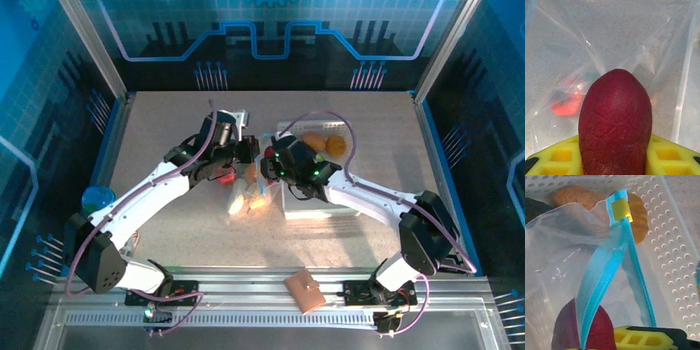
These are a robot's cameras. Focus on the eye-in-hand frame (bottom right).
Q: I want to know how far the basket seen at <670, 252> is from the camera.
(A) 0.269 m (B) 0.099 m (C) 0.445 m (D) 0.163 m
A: (C)
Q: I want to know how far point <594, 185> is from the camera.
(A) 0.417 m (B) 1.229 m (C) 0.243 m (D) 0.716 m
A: (A)
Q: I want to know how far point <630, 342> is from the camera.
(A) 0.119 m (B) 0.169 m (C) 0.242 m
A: (B)
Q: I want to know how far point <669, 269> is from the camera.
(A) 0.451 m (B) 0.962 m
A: (A)
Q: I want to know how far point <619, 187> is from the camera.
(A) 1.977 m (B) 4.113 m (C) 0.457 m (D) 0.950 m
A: (C)
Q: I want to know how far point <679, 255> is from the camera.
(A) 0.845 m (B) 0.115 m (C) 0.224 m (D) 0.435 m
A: (D)
